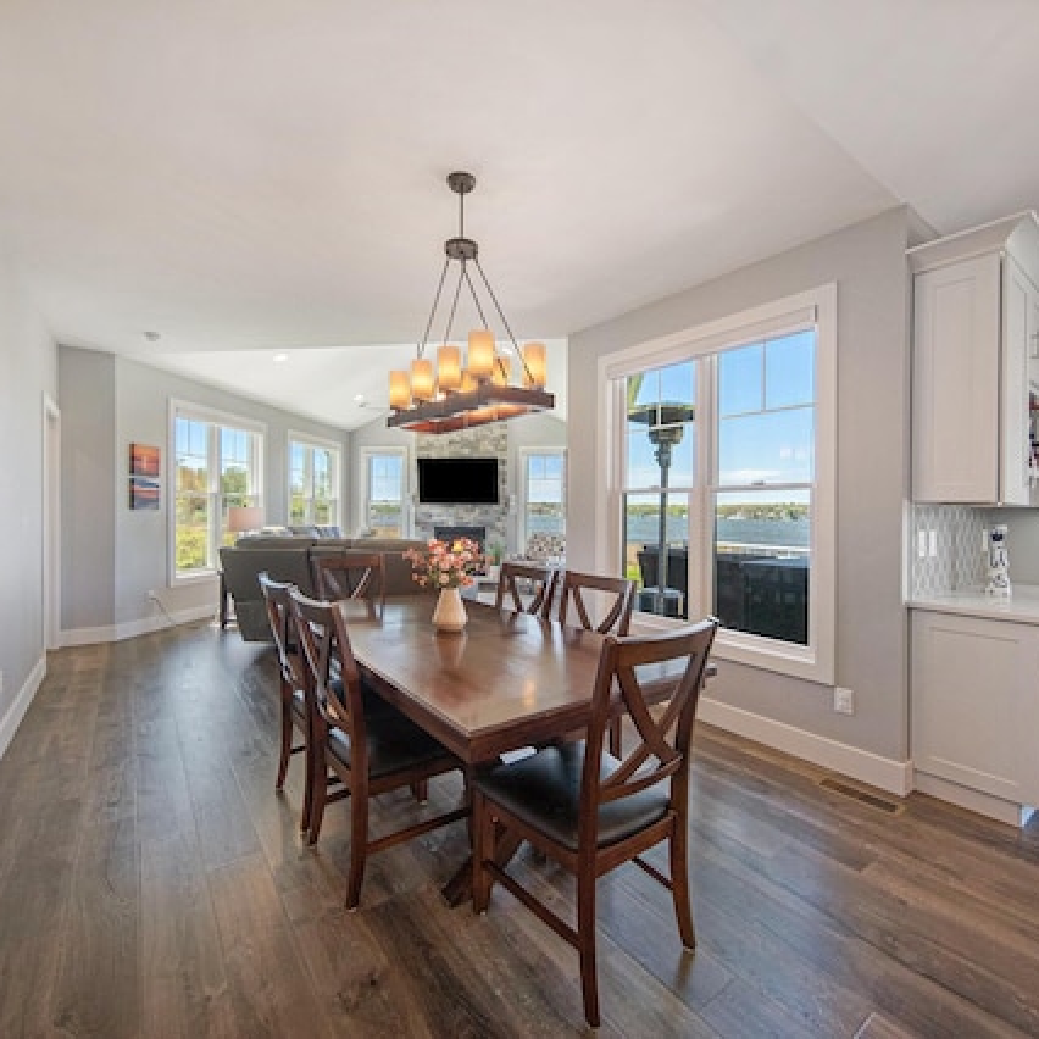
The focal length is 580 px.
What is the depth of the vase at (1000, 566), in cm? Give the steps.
Endpoints: (998, 524), (998, 598)
Physical size ≈ 36.2 cm
Size in pixels = 598 - 524 = 74 px
Depth = focal length * physical size / size in pixels = 580 * 36.2 / 74 = 283.7 cm
